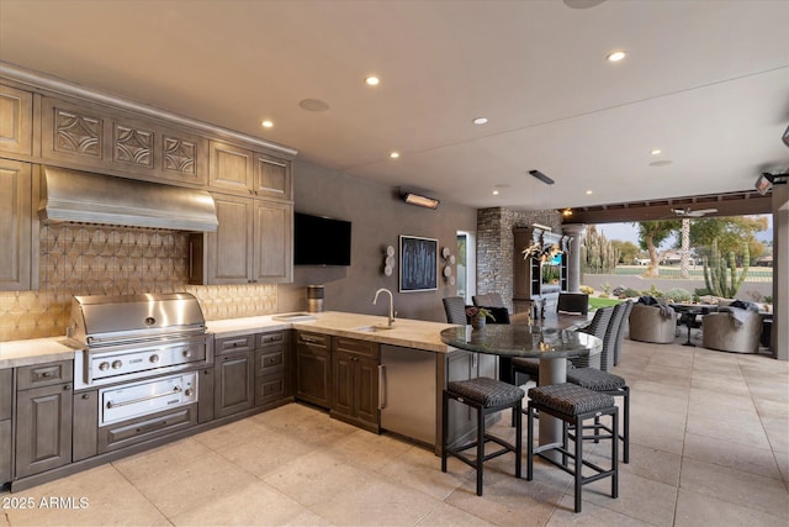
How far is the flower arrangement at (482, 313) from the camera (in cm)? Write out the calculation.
Opposite edges: (465, 312), (493, 315)
Real size ≈ 23.4 cm
Apparent size = sqrt((493 - 465)^2 + (315 - 312)^2) = 28 px
Focal length ≈ 380 px
Depth = focal length * real size / apparent size = 380 * 23.4 / 28 = 317.6 cm
